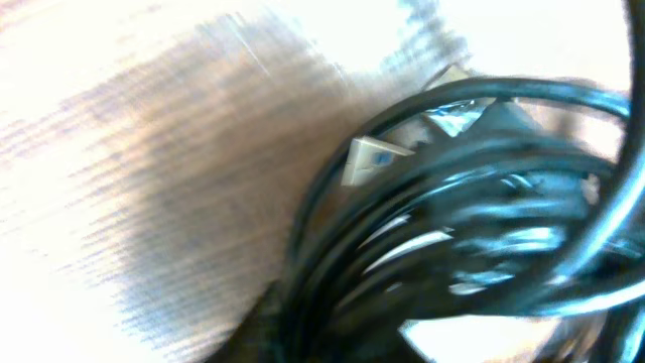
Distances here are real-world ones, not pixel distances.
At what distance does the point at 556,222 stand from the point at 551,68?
37mm

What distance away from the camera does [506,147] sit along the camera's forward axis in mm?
74

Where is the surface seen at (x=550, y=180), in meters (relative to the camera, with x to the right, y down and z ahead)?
(0.052, 0.000, 0.074)

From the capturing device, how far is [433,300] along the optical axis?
0.258 feet

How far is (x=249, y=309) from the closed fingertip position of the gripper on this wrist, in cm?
2.2

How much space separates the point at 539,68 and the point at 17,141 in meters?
0.14

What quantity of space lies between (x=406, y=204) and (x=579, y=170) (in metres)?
0.04

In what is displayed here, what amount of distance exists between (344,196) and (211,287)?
0.05 metres

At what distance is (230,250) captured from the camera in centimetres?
9.4

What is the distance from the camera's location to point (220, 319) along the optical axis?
0.328 ft

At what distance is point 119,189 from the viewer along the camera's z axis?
3.52 inches

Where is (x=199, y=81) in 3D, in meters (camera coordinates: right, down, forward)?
(-0.031, -0.025, 0.081)

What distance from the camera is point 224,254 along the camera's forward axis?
94 millimetres

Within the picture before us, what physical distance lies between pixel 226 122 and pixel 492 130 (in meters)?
0.07

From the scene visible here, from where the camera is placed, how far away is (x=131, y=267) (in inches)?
3.77

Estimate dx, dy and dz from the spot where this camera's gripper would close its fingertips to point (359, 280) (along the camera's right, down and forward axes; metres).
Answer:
(0.010, -0.010, -0.016)

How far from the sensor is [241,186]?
88 millimetres

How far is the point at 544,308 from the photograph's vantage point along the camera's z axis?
0.08 m

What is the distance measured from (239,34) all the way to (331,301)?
6.8 centimetres

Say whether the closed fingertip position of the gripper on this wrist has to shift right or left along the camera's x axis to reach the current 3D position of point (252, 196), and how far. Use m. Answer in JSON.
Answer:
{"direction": "left", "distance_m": 0.018}

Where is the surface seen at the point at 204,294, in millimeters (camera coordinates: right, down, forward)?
(-36, 34, 98)
